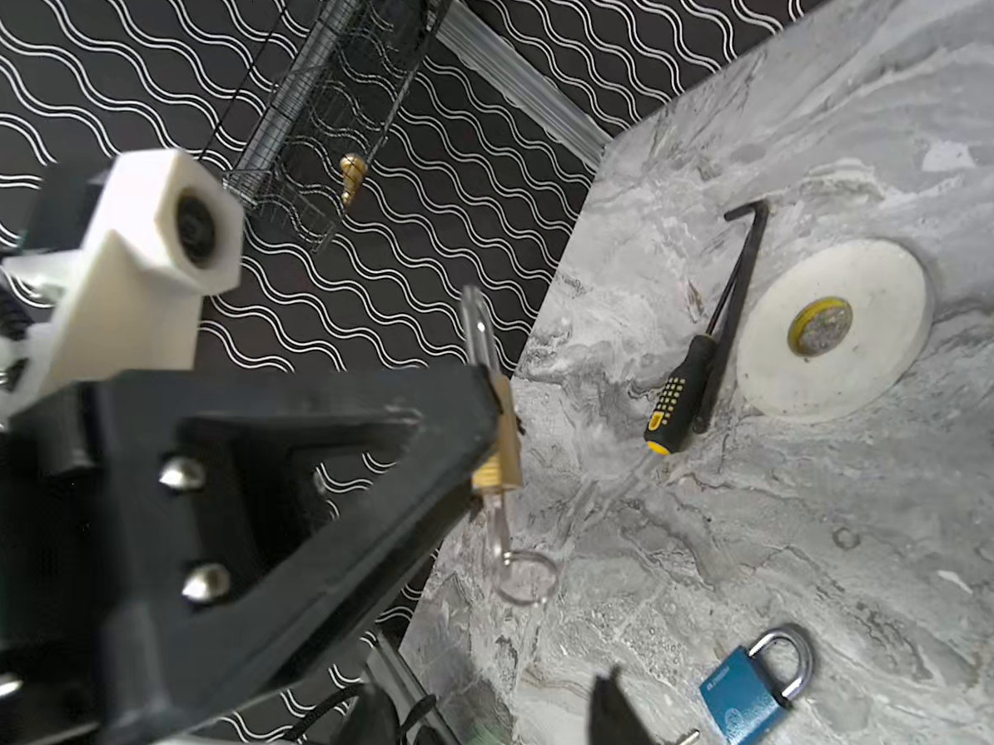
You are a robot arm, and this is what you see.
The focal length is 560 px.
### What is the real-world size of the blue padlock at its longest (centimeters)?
The estimate for the length of the blue padlock is 6.4 cm.

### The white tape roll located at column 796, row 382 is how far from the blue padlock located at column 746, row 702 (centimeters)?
The direct distance between the blue padlock located at column 746, row 702 and the white tape roll located at column 796, row 382 works out to 18.0 cm.

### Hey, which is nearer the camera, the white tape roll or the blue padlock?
Of the white tape roll and the blue padlock, the shallower in depth is the blue padlock.

